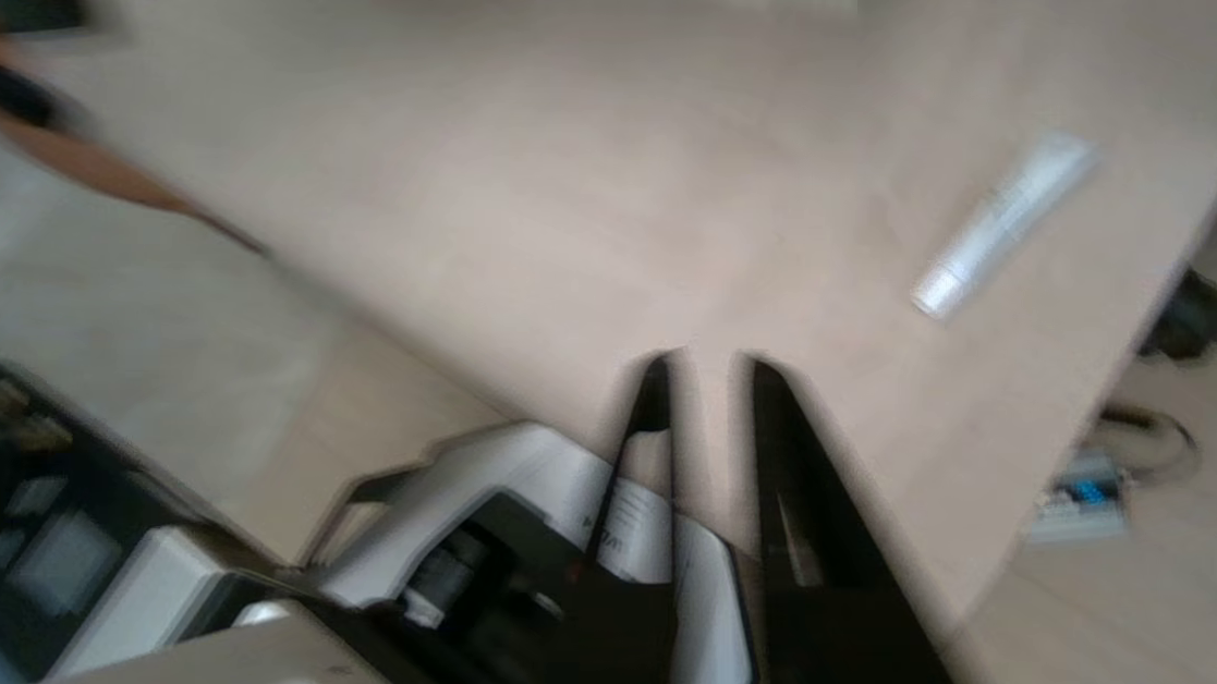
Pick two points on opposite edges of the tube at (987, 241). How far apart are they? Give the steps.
Physical span: about 7.6 cm
Endpoints: (926, 312), (1079, 138)
Span in the image = sqrt((1079 - 926)^2 + (312 - 138)^2) = 232 px
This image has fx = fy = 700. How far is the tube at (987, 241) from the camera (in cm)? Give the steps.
Distance from the camera = focal length * physical span / span in the image = 700 * 7.6 / 232 = 22.9 cm
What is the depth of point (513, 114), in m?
0.278
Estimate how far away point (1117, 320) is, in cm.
21.7
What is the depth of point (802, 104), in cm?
25.1
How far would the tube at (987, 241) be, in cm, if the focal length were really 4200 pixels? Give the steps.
Distance from the camera = focal length * physical span / span in the image = 4200 * 7.6 / 232 = 137.6 cm
